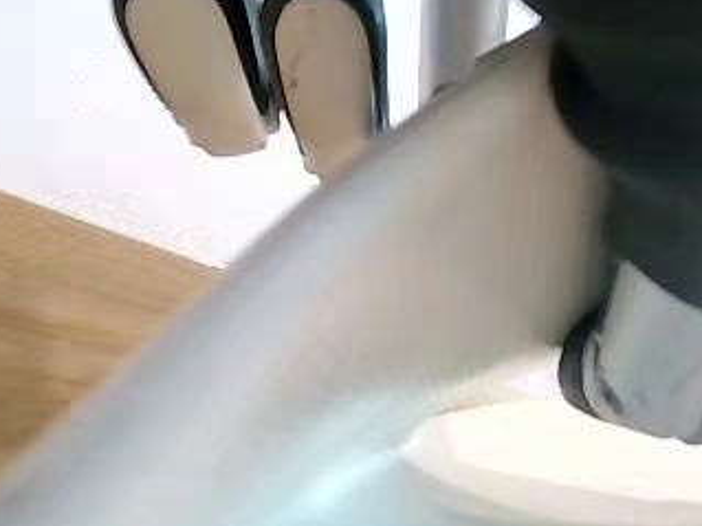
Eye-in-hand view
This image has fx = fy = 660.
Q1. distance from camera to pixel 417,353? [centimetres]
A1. 8.0 centimetres, roughly.

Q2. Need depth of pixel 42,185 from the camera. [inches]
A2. The camera is 4.2 inches from pixel 42,185.

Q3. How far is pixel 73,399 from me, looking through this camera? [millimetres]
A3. Roughly 86 millimetres from the viewpoint.

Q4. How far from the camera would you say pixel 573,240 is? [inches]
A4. The camera is 2.7 inches from pixel 573,240.

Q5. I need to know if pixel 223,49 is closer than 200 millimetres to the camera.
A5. yes

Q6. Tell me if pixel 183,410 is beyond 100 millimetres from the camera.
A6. no

